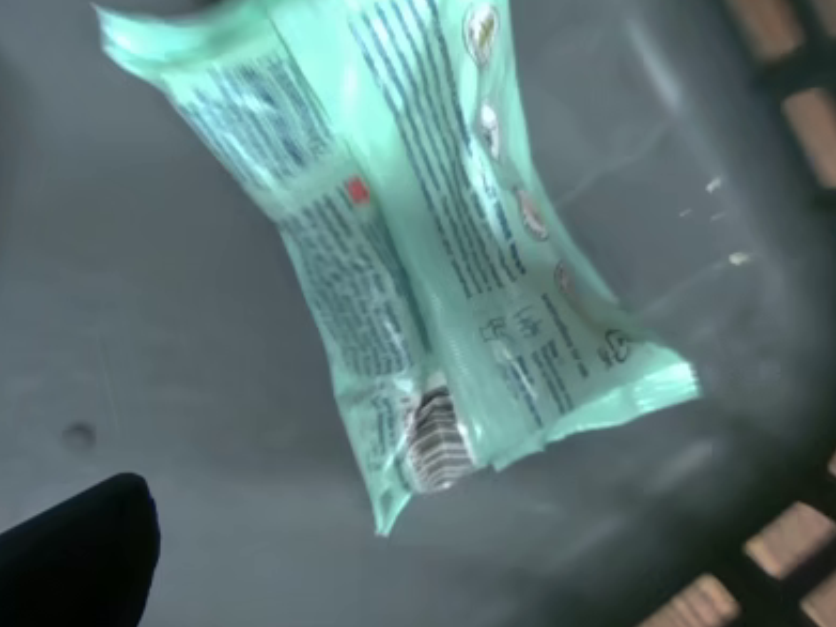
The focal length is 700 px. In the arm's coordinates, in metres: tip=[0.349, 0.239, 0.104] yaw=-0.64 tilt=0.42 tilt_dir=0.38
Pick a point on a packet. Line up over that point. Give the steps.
Packet: pixel (338, 78)
Going straight down, the gripper lands at: (446, 400)
Error right in the picture ~ -0.021 m
Error up in the picture ~ 0.065 m
Picture right, in the arm's axes = (cos(yaw), sin(yaw)) = (cos(-0.64), sin(-0.64)) = (0.802, -0.597)
Picture up, in the arm's axes = (-sin(yaw), cos(yaw)) = (0.597, 0.802)
Move = error right * picture right + error up * picture up = -0.021 * (0.802, -0.597) + 0.065 * (0.597, 0.802) = (0.022, 0.065) m
Target = tip + move = (0.349, 0.239) + (0.022, 0.065) = (0.371, 0.304) m
Length of the move = sqrt(0.022**2 + 0.065**2) = 0.069 m
Lined up before the move (within 0.02 m)? 0.069 >= 0.02, so no
